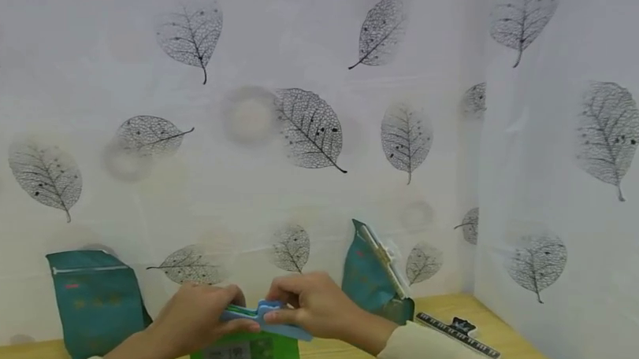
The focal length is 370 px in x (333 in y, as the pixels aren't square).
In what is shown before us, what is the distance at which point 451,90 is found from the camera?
0.694 m

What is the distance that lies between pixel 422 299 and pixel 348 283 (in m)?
0.195

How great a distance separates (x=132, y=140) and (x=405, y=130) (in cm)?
44.2

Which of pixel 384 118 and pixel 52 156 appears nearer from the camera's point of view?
pixel 52 156

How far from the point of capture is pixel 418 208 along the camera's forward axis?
0.724 meters

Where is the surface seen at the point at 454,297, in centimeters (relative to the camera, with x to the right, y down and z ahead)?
(27.0, 26.8, 79.4)

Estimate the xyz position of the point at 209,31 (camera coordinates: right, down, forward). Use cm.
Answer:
(-15.3, -22.7, 52.0)

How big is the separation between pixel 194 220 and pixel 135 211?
0.098 metres

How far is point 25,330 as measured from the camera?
0.581 meters

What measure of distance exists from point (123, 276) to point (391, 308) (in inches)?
17.47

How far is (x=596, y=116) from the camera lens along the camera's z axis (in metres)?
0.608

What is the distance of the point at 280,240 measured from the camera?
0.658 metres

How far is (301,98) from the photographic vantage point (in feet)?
1.941

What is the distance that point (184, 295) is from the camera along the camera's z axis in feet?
1.345

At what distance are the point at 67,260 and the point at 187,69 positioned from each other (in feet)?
1.286

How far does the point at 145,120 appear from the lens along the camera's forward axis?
53.3cm

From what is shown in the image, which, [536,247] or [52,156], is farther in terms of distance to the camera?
[536,247]

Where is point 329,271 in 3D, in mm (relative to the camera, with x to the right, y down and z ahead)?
(18, 197, 717)

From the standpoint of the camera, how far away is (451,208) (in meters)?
0.753

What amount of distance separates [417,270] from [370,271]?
0.163 metres
